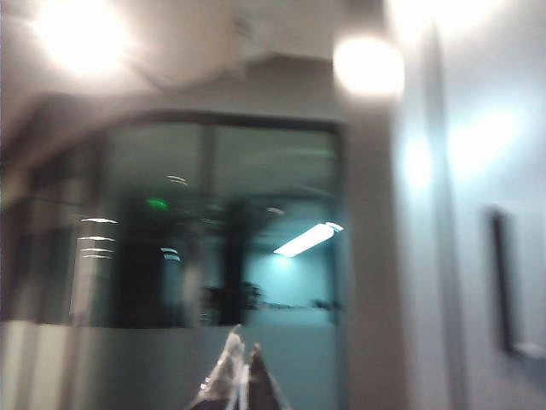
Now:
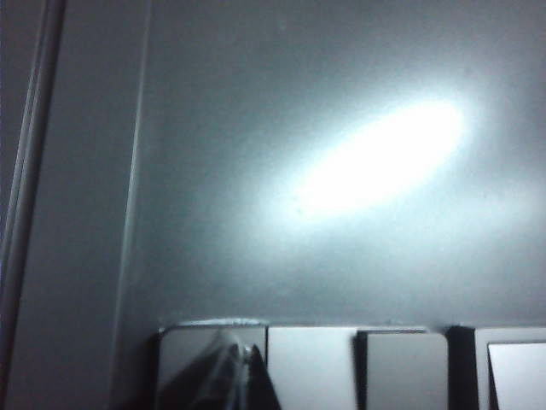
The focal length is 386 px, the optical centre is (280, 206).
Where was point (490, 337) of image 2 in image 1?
out of view
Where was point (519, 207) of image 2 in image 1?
out of view
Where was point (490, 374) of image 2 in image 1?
out of view
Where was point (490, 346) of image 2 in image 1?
out of view
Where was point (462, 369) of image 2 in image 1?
out of view
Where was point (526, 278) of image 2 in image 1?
out of view
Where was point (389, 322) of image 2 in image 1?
out of view
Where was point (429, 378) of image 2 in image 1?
out of view
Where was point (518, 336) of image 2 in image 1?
out of view
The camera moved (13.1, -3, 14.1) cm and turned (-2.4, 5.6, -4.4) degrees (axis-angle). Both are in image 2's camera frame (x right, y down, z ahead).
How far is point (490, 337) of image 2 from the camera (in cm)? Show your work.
In image 1: out of view, so can't triangulate
Estimated depth ≈ 13.8 cm
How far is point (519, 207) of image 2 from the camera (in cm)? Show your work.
In image 1: out of view, so can't triangulate
Estimated depth ≈ 17.1 cm
